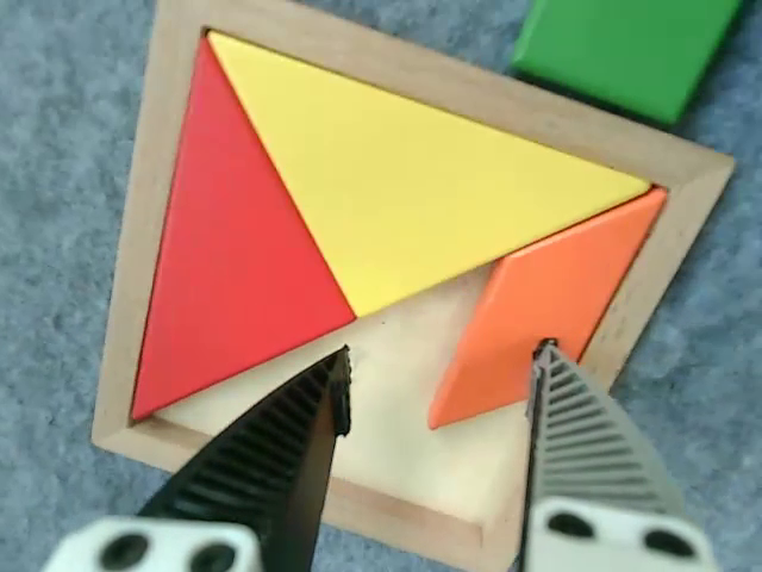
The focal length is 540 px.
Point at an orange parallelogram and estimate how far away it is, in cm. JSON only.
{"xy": [548, 299], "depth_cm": 12.1}
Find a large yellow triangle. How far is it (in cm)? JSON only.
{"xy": [405, 192], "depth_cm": 11.5}
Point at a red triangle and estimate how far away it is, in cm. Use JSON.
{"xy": [239, 263], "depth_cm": 12.5}
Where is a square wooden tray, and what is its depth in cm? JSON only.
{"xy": [476, 97], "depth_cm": 10.9}
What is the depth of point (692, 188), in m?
0.111
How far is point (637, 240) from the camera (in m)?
0.114
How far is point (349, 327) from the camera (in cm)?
13.7
